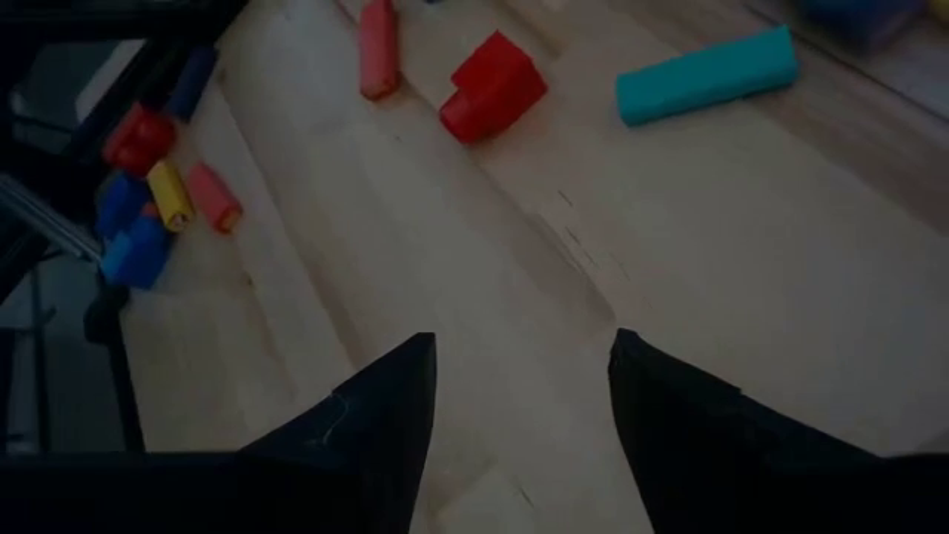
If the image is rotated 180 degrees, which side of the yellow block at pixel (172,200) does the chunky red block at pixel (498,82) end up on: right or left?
left

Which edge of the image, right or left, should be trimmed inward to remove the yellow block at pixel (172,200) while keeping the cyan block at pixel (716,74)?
left

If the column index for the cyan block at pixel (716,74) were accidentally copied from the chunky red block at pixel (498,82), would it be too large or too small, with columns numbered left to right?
too small

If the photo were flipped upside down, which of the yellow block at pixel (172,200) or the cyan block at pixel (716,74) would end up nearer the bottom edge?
the cyan block

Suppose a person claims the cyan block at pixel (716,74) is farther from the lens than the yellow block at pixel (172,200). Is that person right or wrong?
wrong

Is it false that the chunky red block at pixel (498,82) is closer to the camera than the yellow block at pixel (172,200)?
no

